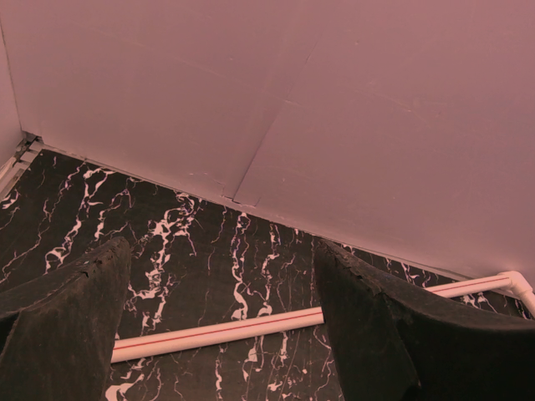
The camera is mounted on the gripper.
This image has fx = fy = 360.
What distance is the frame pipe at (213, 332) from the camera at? 0.484 m
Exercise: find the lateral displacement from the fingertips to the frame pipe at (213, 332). Left 0.015 m
